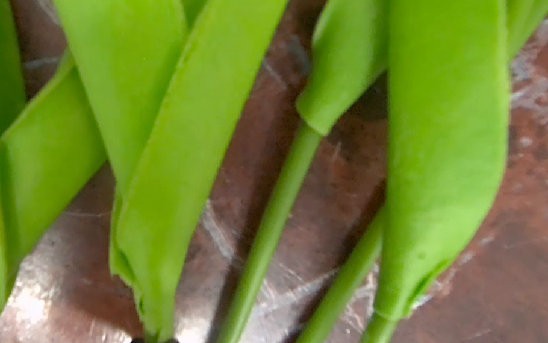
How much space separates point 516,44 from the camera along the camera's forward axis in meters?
0.099

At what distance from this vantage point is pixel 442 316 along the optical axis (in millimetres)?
122

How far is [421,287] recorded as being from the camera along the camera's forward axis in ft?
0.309

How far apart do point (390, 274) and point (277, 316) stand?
1.24 inches

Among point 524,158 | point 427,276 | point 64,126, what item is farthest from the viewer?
point 524,158

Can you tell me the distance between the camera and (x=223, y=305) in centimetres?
10.4

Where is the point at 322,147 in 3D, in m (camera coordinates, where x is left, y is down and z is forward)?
(-0.010, -0.005, 0.099)

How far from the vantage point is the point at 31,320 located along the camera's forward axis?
0.300 feet

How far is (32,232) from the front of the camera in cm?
7.0

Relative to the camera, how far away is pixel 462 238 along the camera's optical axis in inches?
3.49

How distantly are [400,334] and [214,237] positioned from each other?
0.054 metres

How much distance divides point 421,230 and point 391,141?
1.6 centimetres

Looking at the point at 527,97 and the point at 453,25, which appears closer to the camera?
the point at 453,25

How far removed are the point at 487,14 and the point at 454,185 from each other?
0.090ft

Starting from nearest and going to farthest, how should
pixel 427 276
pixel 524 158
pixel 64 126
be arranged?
pixel 64 126 → pixel 427 276 → pixel 524 158

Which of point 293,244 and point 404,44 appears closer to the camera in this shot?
point 404,44

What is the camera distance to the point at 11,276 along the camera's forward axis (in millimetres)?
70

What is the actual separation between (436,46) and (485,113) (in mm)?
13

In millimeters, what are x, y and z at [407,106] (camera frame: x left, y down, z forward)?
(-22, -11, 81)

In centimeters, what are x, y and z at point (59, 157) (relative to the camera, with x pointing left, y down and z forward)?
(4.0, -0.2, 6.8)

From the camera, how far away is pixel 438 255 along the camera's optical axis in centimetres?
9.0

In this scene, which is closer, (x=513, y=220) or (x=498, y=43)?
(x=498, y=43)

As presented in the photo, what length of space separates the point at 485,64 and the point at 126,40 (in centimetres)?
5.8
